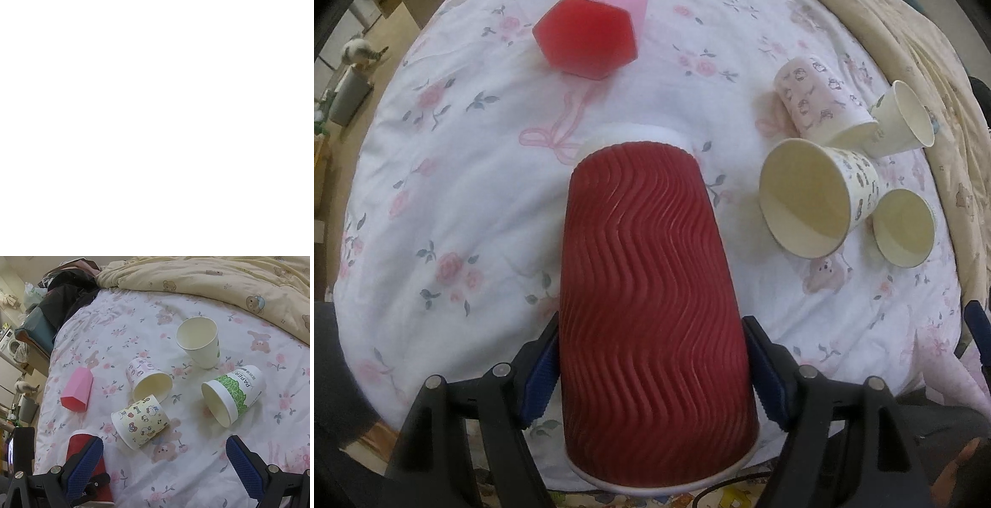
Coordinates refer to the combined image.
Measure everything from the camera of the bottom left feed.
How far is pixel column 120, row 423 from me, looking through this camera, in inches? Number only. 8.0
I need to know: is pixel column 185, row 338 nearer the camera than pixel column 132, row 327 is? yes
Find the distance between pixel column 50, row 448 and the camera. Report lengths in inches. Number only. 11.4
